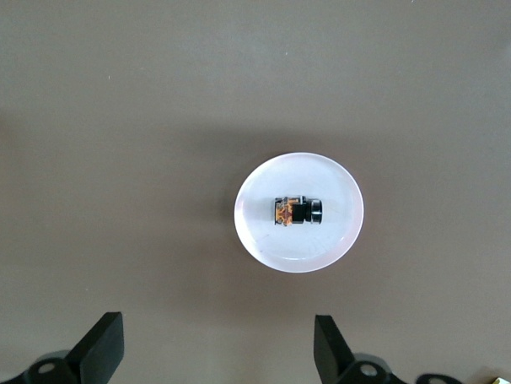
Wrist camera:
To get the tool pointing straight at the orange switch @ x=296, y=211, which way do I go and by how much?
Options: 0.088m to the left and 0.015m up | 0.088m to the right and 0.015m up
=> 0.088m to the right and 0.015m up
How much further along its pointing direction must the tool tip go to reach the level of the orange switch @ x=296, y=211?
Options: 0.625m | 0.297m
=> 0.297m
